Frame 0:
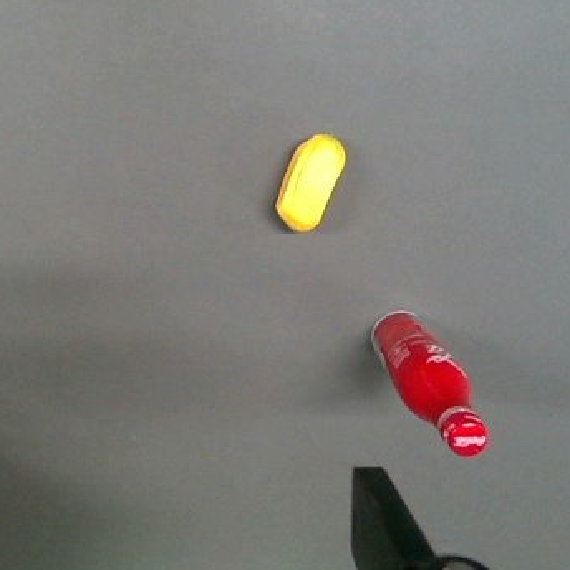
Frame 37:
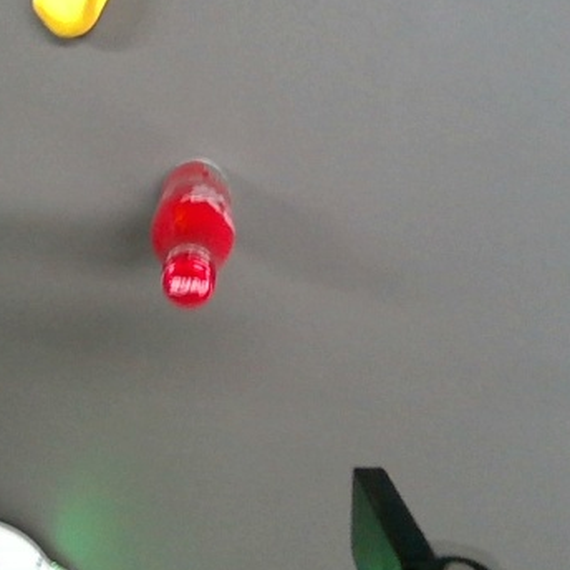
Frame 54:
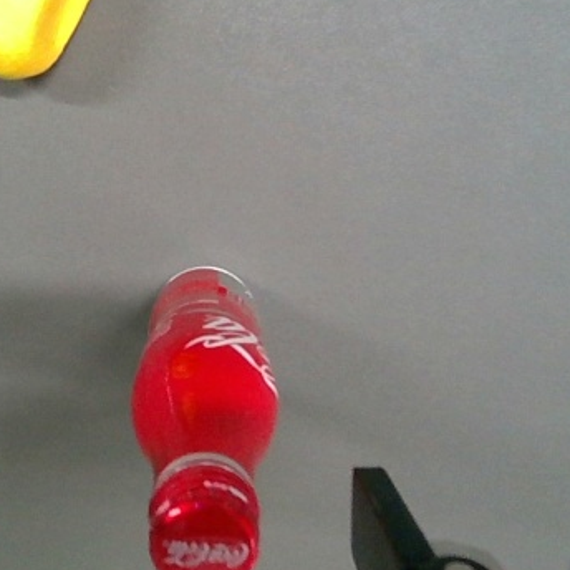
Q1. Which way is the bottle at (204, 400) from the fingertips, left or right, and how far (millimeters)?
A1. right by 12 millimeters

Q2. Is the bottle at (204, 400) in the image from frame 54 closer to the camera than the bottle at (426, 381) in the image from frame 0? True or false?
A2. true

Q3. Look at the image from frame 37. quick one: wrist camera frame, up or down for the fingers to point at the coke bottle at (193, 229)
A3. up

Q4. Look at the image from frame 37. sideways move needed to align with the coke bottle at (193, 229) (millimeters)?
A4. right by 6 millimeters

